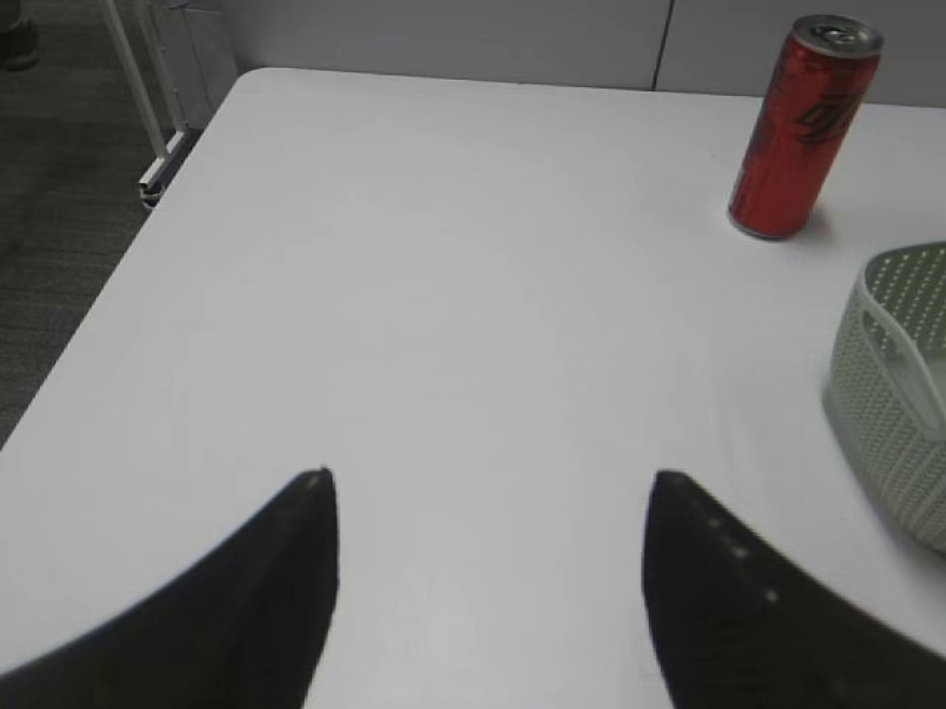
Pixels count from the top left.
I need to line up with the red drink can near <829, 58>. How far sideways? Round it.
Right 20 centimetres.
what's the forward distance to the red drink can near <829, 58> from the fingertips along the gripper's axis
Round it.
About 36 centimetres.
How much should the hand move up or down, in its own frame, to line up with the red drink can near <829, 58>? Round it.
Up 7 centimetres.
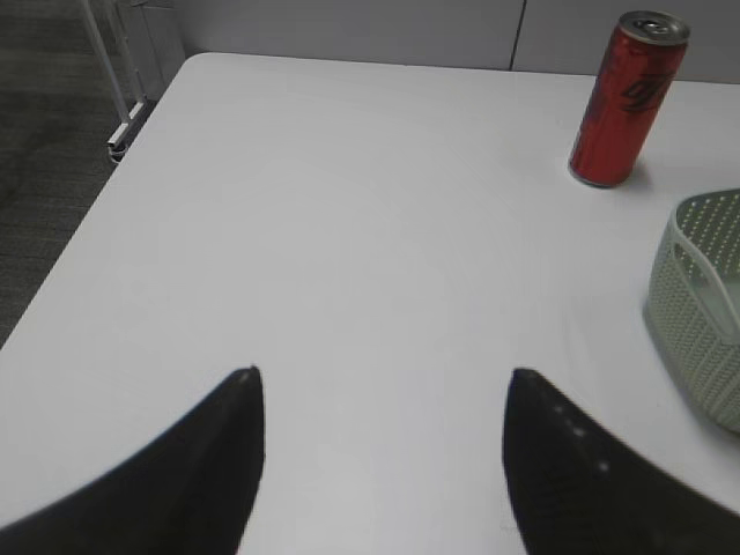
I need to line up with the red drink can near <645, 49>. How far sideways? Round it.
Right 20 centimetres.
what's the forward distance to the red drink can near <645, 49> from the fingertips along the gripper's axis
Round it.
About 36 centimetres.
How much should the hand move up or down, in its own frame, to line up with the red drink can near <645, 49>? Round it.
Up 7 centimetres.
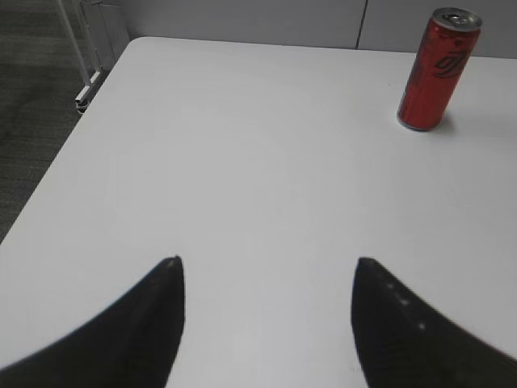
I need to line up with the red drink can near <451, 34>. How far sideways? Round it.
Right 20 centimetres.
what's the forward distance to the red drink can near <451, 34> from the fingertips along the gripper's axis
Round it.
About 36 centimetres.
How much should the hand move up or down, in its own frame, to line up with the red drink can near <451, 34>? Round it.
Up 7 centimetres.
